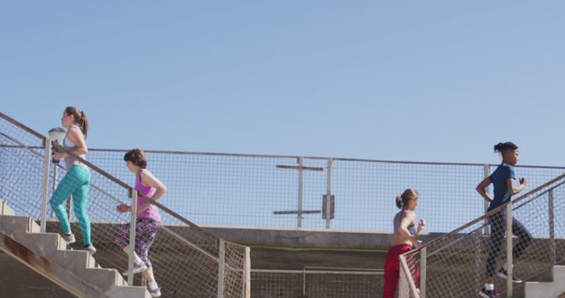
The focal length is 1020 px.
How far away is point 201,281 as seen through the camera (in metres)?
15.1

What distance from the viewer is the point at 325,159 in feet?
52.3

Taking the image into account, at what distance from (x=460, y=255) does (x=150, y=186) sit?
4.87 meters

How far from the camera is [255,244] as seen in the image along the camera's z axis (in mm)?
14929

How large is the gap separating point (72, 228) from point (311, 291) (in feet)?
13.7

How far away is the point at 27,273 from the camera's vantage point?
53.8 ft

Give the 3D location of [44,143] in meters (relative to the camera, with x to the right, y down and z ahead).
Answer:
(-2.67, -0.06, 11.65)

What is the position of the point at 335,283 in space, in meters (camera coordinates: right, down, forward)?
(0.83, 2.11, 16.05)

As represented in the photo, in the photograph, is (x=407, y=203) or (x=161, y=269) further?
(x=161, y=269)

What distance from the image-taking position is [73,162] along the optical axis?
11.7m

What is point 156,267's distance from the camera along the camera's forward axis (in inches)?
593

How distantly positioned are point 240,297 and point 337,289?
3245mm

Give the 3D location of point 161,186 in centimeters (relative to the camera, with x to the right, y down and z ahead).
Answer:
(-143, 44, 1211)

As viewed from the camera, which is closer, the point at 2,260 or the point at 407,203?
the point at 407,203

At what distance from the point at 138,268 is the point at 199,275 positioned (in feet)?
11.2

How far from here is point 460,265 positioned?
1497 cm

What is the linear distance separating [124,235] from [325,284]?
15.8 feet

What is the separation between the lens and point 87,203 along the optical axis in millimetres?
12156

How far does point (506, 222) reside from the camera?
473 inches

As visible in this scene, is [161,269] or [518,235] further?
[161,269]

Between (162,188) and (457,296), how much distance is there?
5.28 meters
